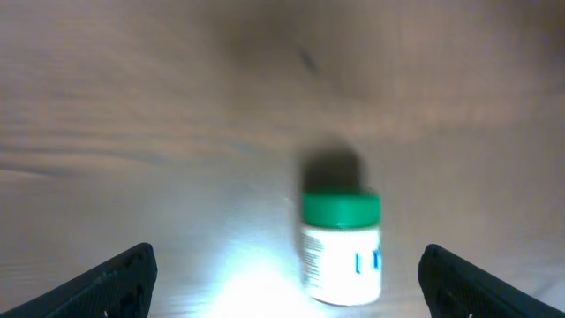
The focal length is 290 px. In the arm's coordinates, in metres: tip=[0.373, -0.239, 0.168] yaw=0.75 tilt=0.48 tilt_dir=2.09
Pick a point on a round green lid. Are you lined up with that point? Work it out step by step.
Round green lid: pixel (340, 208)
Going straight down, the gripper lands at: (260, 197)
Error right in the image ≈ 0.054 m
Error up in the image ≈ 0.000 m
Image right, in the arm's axes = (cos(yaw), sin(yaw)) = (cos(0.75), sin(0.75)) = (0.732, 0.682)
Image up, in the arm's axes = (-sin(yaw), cos(yaw)) = (-0.682, 0.732)
Move = error right × image right + error up × image up = 0.054 × (0.732, 0.682) + 0.000 × (-0.682, 0.732) = (0.040, 0.037) m
New position = tip + move = (0.373, -0.239) + (0.040, 0.037) = (0.413, -0.202) m
Distance to move = √(0.040² + 0.037²) = 0.054 m
Lined up (within 0.02 m)? 0.054 ≥ 0.02, so no
